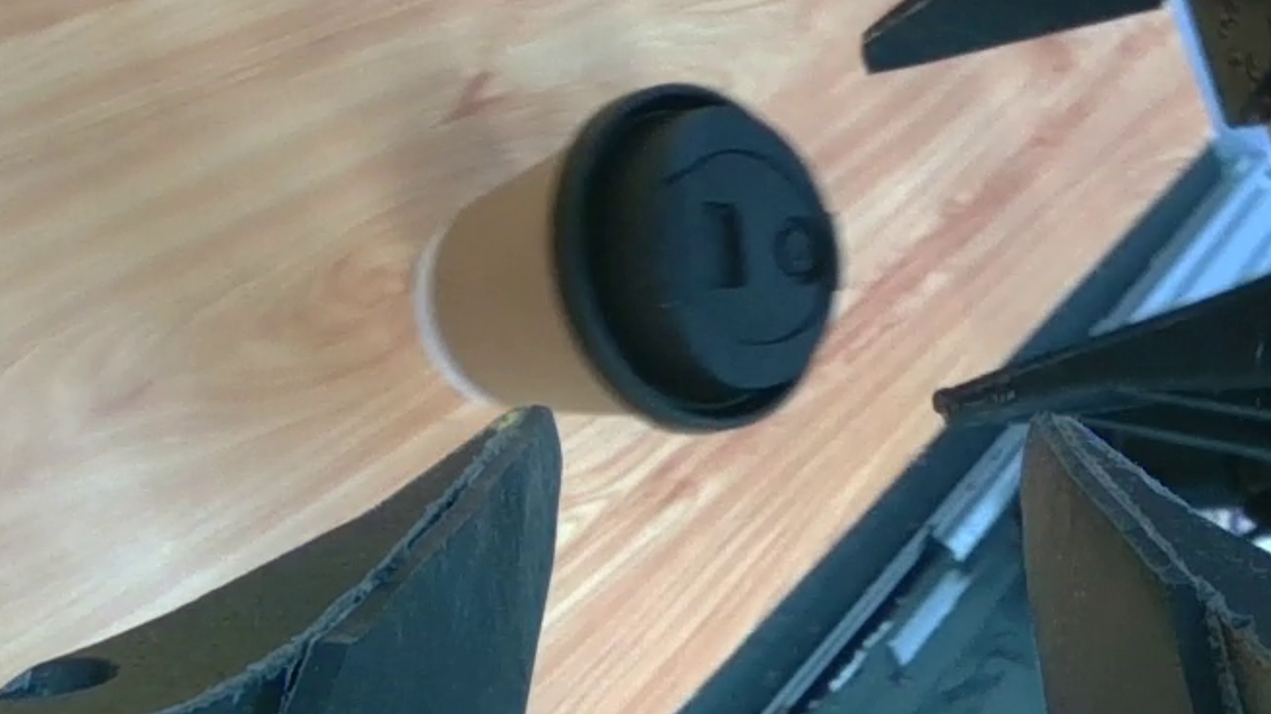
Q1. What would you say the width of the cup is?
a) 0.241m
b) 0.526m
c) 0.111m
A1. c)

